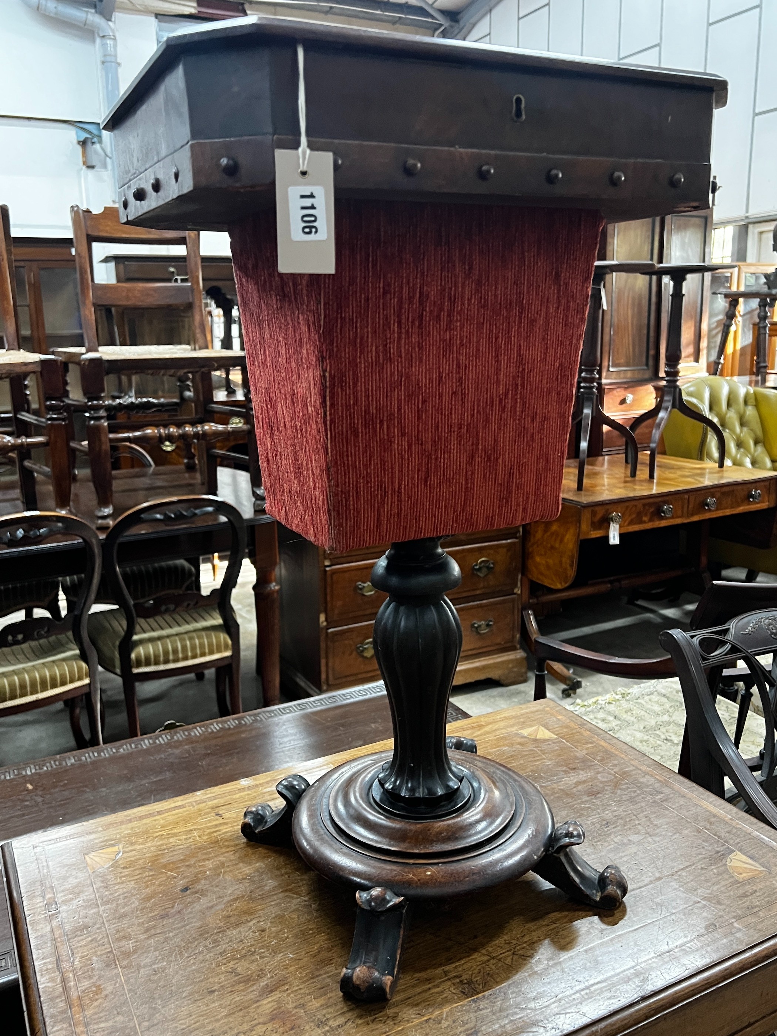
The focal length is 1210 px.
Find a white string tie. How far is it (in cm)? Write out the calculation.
Position in the image: (302, 114)
Edge pixels: (299, 43), (305, 175)
Size in the image = sqrt((305 - 299)**2 + (175 - 43)**2) = 132 px
True size ~ 11.0 cm
Depth = focal length * true size / size in the image = 1210 * 11.0 / 132 = 100.8 cm
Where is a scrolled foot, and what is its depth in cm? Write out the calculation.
Position in the image: (375, 946)
Edge pixels: (364, 1002), (386, 889)
Size in the image = sqrt((386 - 364)**2 + (1002 - 889)**2) = 115 px
True size ~ 11.0 cm
Depth = focal length * true size / size in the image = 1210 * 11.0 / 115 = 115.7 cm
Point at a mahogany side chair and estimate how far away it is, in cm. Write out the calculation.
Position in the image: (143, 364)
Edge pixels: (109, 208), (196, 491)
Size in the image = sqrt((196 - 109)**2 + (491 - 208)**2) = 296 px
True size ~ 76.0 cm
Depth = focal length * true size / size in the image = 1210 * 76.0 / 296 = 310.7 cm
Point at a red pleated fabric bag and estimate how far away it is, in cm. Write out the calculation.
Position in the image: (416, 367)
Edge pixels: (267, 510), (591, 211)
Size in the image = sqrt((591 - 267)**2 + (510 - 211)**2) = 441 px
True size ~ 43.3 cm
Depth = focal length * true size / size in the image = 1210 * 43.3 / 441 = 118.8 cm
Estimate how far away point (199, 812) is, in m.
1.436
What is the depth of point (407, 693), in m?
1.284
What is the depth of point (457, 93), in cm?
105.1
